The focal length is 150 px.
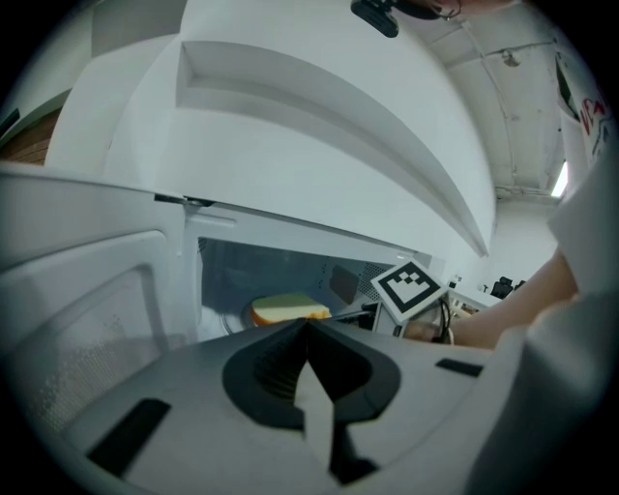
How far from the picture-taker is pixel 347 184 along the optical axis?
1.767 ft

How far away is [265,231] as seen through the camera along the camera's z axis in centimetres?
13.2

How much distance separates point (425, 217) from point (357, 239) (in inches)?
37.40

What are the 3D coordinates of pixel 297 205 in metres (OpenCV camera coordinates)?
(-0.039, -0.147, 0.484)

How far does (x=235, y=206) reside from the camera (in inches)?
4.56

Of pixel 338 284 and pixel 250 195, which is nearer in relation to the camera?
pixel 338 284

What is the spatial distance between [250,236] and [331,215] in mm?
450

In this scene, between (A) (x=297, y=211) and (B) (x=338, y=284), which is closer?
(B) (x=338, y=284)

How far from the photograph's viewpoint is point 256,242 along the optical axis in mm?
131

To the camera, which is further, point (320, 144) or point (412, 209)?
point (412, 209)

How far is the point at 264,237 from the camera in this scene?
0.435 feet

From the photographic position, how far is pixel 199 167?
34.4 centimetres

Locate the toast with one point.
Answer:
(288,310)

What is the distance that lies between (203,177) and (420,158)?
92.9 cm

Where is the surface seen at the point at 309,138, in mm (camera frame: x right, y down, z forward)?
(0, -390, 446)

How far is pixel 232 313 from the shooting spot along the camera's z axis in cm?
26.4

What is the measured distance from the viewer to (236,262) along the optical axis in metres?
0.358

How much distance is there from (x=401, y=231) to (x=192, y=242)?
86.9 cm
